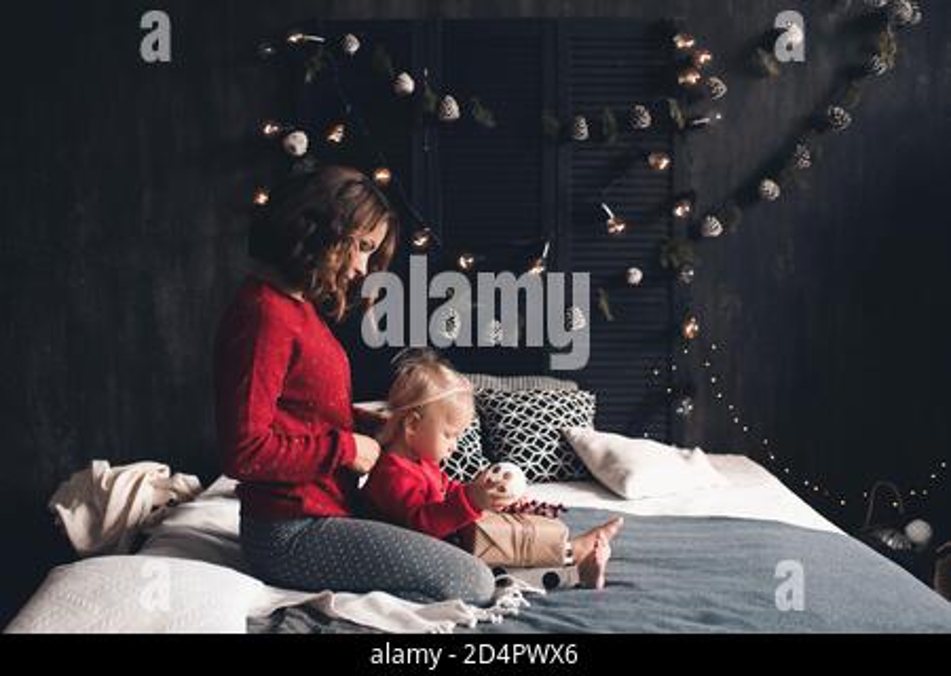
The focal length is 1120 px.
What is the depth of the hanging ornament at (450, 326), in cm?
374.8
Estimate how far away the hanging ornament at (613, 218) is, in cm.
373.9
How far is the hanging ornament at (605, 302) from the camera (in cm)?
373.0
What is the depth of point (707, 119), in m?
3.703
